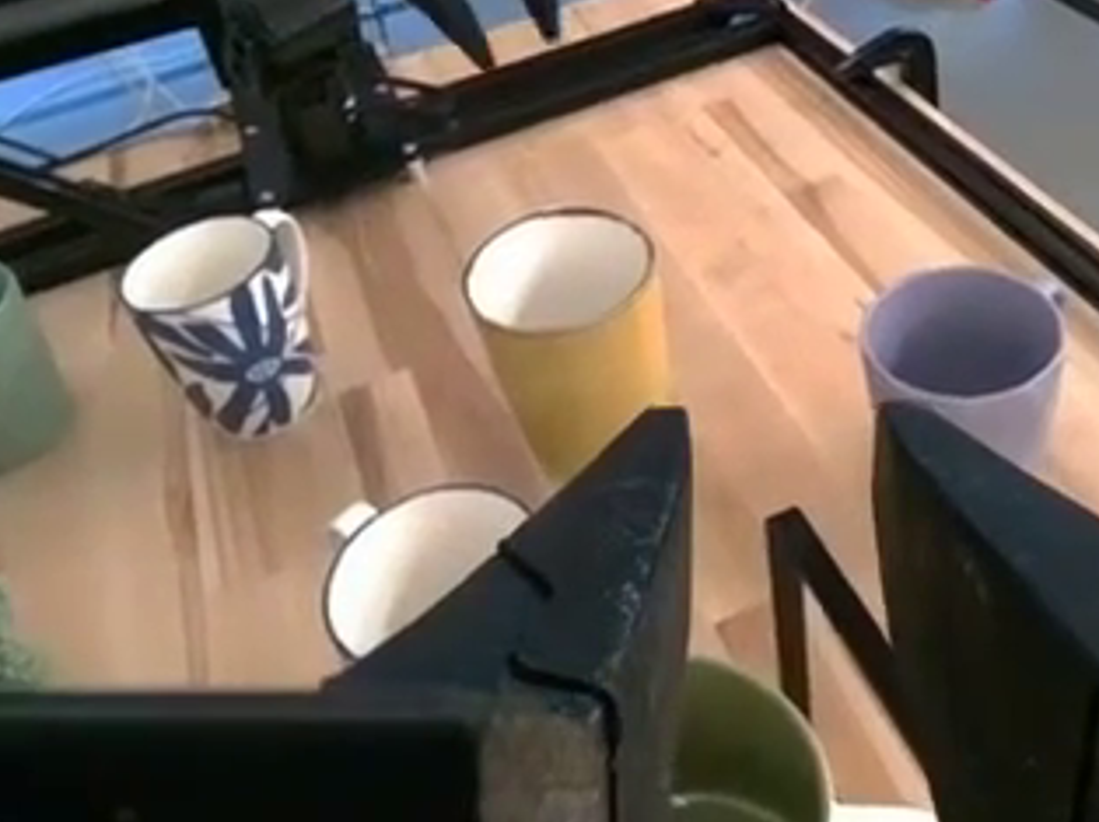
To touch the white mug seen at [418, 547] and then the blue-patterned mug seen at [215, 288], should the gripper travel to the left or right? Left.
Does dragging the blue-patterned mug seen at [215, 288] leftward take it away from the middle of the image? Yes.
With y measured upward from the image's bottom edge, which of the white mug seen at [418, 547] or the blue-patterned mug seen at [215, 288] comes first when sorting by y ascending? The white mug.
